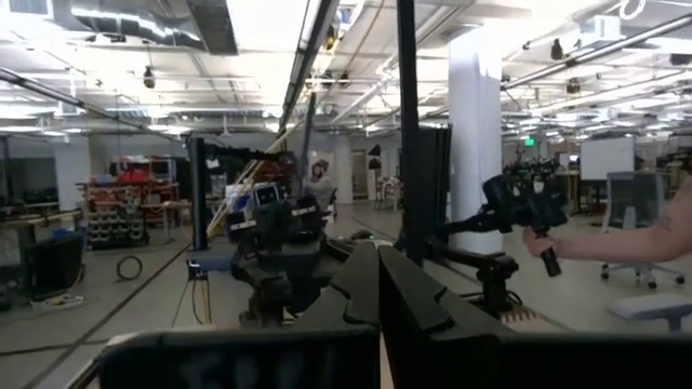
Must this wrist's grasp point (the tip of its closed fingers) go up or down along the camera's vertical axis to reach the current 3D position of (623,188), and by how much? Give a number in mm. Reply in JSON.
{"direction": "up", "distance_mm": 74}

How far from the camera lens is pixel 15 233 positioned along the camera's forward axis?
3.639 metres

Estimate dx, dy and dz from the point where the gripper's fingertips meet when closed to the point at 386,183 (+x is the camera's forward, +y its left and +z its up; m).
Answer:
(4.477, -0.479, 0.210)

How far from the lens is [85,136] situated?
15.028ft

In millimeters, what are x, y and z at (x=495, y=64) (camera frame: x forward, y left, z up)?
(3291, -1387, 1263)

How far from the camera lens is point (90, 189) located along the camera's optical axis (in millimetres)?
4625

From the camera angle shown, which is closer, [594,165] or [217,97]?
[594,165]

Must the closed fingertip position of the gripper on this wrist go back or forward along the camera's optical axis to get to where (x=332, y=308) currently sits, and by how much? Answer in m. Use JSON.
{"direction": "back", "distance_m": 0.043}

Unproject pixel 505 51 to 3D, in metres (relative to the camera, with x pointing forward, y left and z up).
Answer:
(3.169, -1.426, 1.336)

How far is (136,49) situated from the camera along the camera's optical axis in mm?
3808

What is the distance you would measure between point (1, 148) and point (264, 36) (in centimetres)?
368.6

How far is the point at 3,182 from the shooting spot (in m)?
4.263

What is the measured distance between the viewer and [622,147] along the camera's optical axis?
247.3cm

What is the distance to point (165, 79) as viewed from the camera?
178.45 inches

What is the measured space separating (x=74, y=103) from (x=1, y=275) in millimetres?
2202

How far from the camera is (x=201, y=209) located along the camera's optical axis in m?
1.137

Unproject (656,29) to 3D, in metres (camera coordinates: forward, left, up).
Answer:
(2.617, -2.321, 1.268)

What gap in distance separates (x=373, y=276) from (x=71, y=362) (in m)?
3.273

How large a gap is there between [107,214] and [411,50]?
520.9cm

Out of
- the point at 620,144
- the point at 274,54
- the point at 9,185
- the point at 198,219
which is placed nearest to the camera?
the point at 198,219

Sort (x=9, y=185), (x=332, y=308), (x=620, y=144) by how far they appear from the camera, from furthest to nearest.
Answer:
(x=9, y=185), (x=620, y=144), (x=332, y=308)

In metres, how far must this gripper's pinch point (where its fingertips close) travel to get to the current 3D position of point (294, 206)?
0.616

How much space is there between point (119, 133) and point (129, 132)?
0.119m

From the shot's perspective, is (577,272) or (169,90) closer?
(577,272)

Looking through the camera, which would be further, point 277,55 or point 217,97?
point 217,97

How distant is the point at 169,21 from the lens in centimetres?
311.1

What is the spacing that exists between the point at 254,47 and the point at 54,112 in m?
2.926
